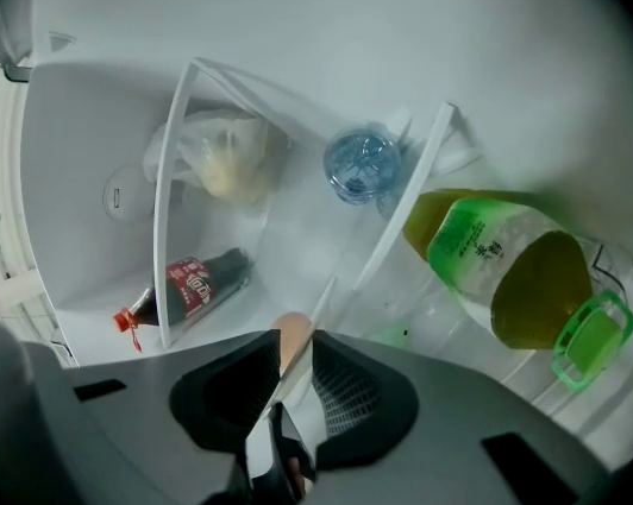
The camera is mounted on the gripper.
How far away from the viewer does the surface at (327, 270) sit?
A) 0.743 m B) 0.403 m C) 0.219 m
B

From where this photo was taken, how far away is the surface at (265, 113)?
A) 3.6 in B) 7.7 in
B

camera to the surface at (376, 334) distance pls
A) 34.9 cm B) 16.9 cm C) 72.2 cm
A

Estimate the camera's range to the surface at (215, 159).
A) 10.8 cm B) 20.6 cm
B

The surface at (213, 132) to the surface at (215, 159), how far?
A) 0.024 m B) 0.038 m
B

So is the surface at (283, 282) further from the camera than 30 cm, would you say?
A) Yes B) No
A

